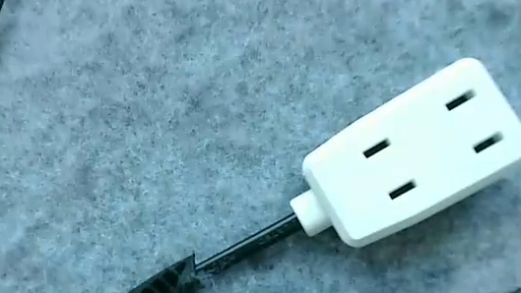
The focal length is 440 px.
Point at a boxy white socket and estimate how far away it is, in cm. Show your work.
Position in the image: (416, 165)
Opposite edges: (374, 110), (435, 212)
Size in pixels = √((435 − 374)² + (212 − 110)²) = 119 px
True size ≈ 2.9 cm
Distance from the camera = focal length × true size / size in pixels = 440 × 2.9 / 119 = 10.7 cm
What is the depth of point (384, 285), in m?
0.125
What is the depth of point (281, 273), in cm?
12.9
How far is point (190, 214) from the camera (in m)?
0.134
